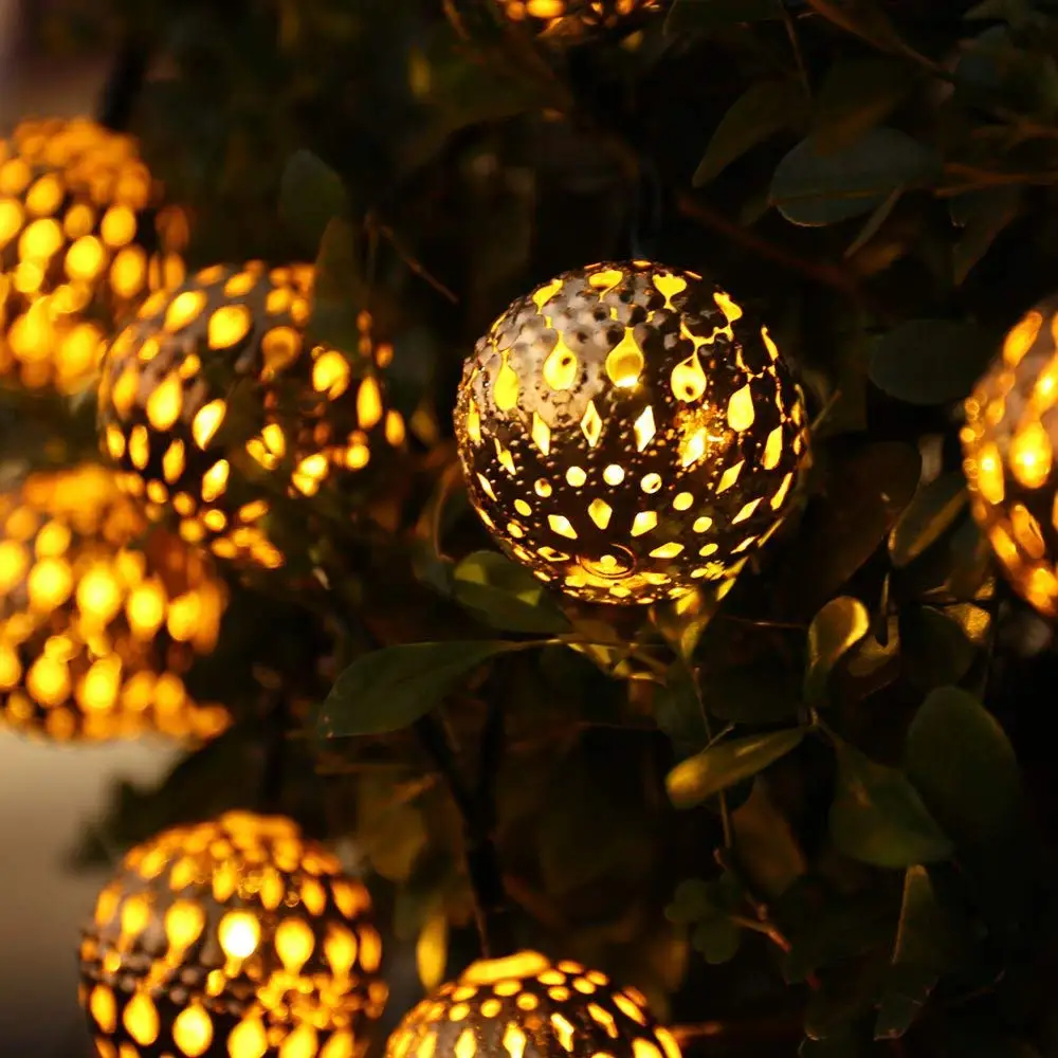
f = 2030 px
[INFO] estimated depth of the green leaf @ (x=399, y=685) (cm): 23.3
